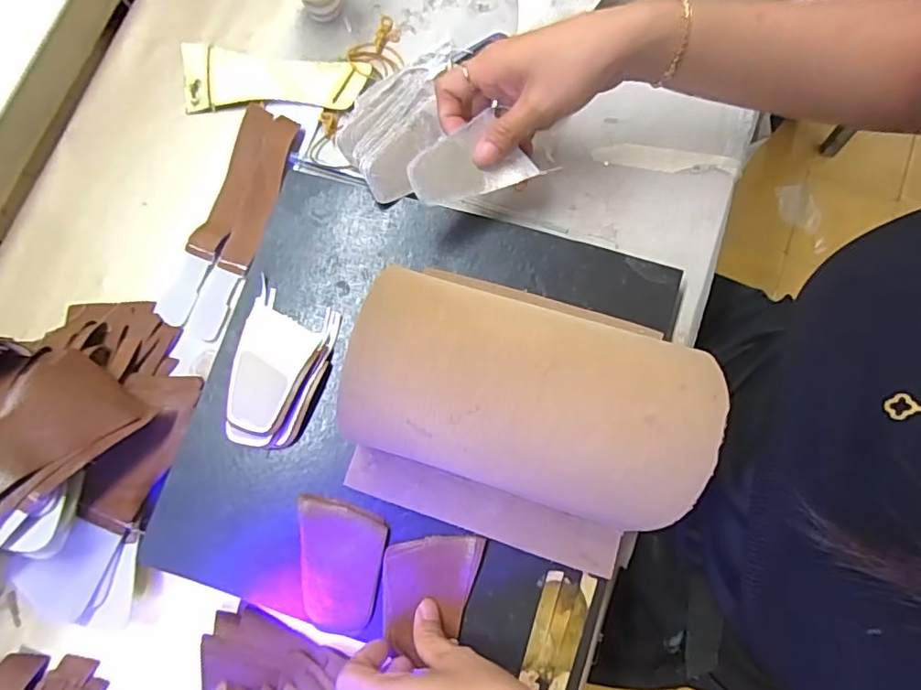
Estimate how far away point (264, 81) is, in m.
0.460
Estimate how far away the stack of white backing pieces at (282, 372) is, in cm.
38.9
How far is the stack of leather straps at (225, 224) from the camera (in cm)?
43.8
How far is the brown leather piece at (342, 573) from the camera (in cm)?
37.2
